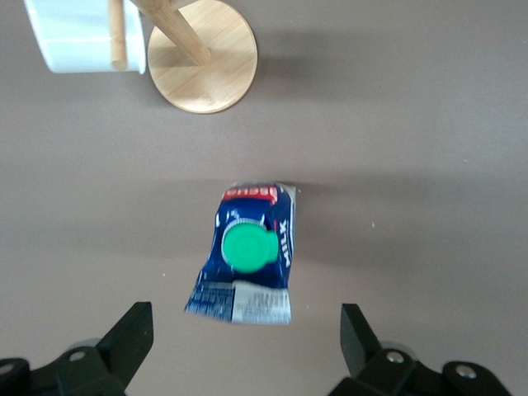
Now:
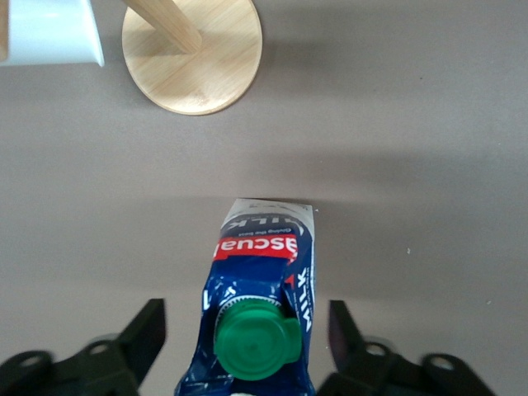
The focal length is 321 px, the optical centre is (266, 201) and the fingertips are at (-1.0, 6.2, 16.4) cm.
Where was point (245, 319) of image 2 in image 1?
[242, 232]
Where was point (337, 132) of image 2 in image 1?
[316, 128]
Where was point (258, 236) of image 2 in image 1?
[251, 188]
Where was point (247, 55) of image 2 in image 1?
[245, 67]
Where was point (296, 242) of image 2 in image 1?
[276, 192]
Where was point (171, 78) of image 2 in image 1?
[185, 84]
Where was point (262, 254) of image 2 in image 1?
[254, 197]
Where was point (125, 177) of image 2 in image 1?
[145, 163]
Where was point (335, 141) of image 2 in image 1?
[314, 135]
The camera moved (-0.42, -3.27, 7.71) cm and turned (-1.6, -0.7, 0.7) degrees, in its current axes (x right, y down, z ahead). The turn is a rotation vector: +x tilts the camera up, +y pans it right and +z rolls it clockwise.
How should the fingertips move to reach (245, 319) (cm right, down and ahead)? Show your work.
In image 1: (242, 232)
Lens distortion: small
Without the rotation = (242, 232) rotated by (1.6, 0.7, -0.7) degrees = (246, 223)
Parallax in y = 223 − 319 = -96 px
Pixels from centre = 223 − 201 = 22 px
Depth = (focal length × move down − pixels from centre × move ahead) ÷ parallax = (321 × (-3.27) − 22 × 7.71) ÷ (-96) = (-1049.67 − 169.62) ÷ (-96) = -1219.29 ÷ (-96) = 12.7 cm
Right of the camera = (x − centre x) × depth ÷ focal length = (245 − 266) × 12.7 ÷ 321 = -0.8 cm
Down from the camera = (y − centre y) × depth ÷ focal length = (319 − 201) × 12.7 ÷ 321 = 4.7 cm
From the fingertips = (right, down, depth) − fingertips = (-0.8, 4.7, 12.7) − (-1.0, 6.2, 16.4) = (0.2, -1.5, -3.7) cm
Between the fingers? no
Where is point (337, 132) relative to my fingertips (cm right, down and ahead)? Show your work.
In image 1: (316, 128)
Lens distortion: small
Without the rotation = (316, 128) rotated by (1.6, 0.7, -0.7) degrees = (319, 118)
Parallax in x = 319 − 337 = -18 px
Pixels from centre = 319 − 266 = 53 px
Depth = (focal length × move right − pixels from centre × move ahead) ÷ parallax = (321 × (-0.42) − 53 × 7.71) ÷ (-18) = (-134.82 − 408.63) ÷ (-18) = -543.45 ÷ (-18) = 30.2 cm
Right of the camera = (x − centre x) × depth ÷ focal length = (337 − 266) × 30.2 ÷ 321 = 6.7 cm
Down from the camera = (y − centre y) × depth ÷ focal length = (132 − 201) × 30.2 ÷ 321 = -6.5 cm
From the fingertips = (right, down, depth) − fingertips = (6.7, -6.5, 30.2) − (-1.0, 6.2, 16.4) = (7.7, -12.7, 13.8) cm
Between the fingers? no
